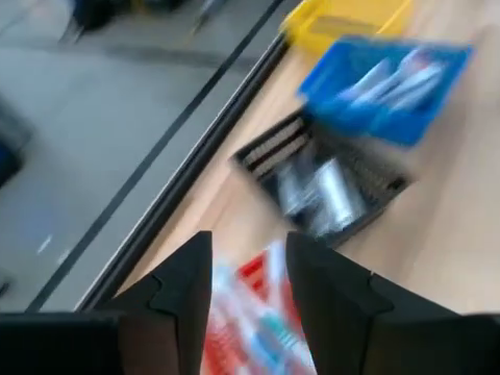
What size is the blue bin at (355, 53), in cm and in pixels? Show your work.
Physical span ≈ 15.4 cm
Opposite edges: (303, 82), (446, 97)
Apparent span = √((446 - 303)² + (97 - 82)²) = 144 px
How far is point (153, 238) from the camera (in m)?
0.423
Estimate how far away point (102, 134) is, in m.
2.144
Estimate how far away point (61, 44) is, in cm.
323.6
